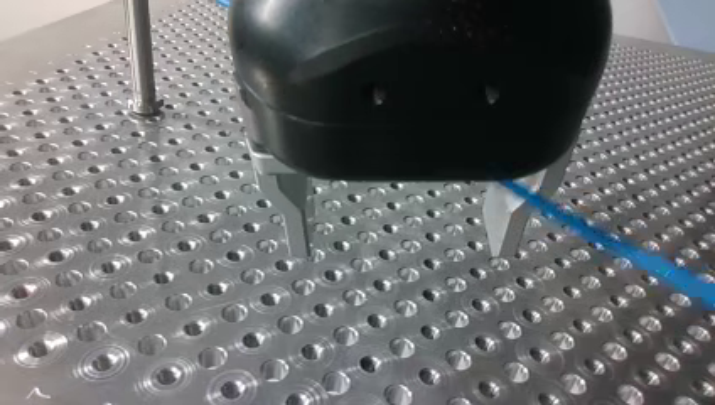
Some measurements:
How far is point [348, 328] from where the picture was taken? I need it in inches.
Maybe 7.2 in.
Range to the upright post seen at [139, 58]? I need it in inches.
Roughly 10.9 in from the viewpoint.
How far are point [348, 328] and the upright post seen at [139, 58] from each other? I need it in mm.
It comes to 194 mm.
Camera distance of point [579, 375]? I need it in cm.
Close to 18.1 cm.
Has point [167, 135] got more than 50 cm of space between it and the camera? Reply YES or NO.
NO
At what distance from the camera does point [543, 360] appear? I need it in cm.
About 18.5 cm from the camera.
